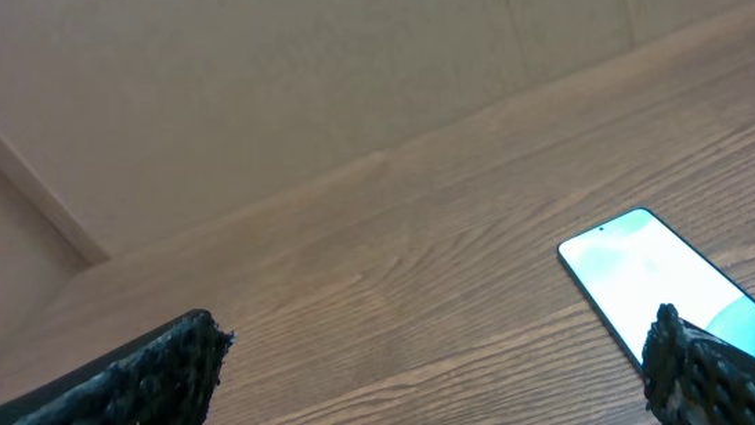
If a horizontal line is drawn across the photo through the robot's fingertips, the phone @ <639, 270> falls above it.
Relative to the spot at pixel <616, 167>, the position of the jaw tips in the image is lower.
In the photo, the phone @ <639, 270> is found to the right of the gripper.
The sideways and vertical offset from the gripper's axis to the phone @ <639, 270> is 13 centimeters right and 11 centimeters down.
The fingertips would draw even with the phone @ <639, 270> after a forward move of 16 centimeters.
